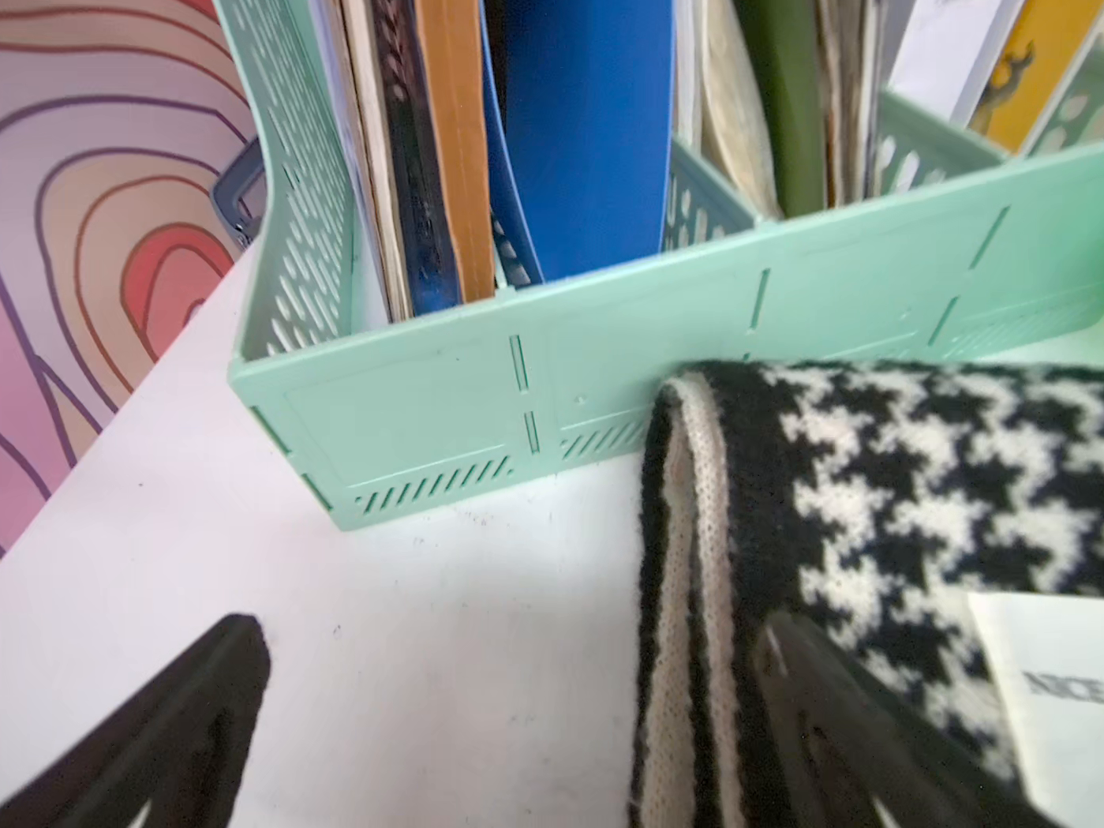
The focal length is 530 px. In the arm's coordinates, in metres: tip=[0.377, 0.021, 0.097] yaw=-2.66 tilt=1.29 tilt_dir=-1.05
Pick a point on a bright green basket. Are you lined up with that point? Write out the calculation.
Bright green basket: at (462, 402)
Spot straight below the gripper: (547, 763)
Error right in the image: about -0.019 m
Error up in the image: about 0.081 m
Image right, in the arm's axes = (cos(yaw), sin(yaw)) = (cos(-2.66), sin(-2.66)) = (-0.886, -0.463)
Image up, in the arm's axes = (-sin(yaw), cos(yaw)) = (0.463, -0.886)
Move = error right * image right + error up * image up = -0.019 * (-0.886, -0.463) + 0.081 * (0.463, -0.886) = (0.054, -0.063) m
New position = tip + move = (0.377, 0.021) + (0.054, -0.063) = (0.431, -0.042) m
Distance to move = sqrt(0.054^2 + (-0.063)^2) = 0.083 m
Lined up (within 0.02 m)? 0.083 >= 0.02, so no
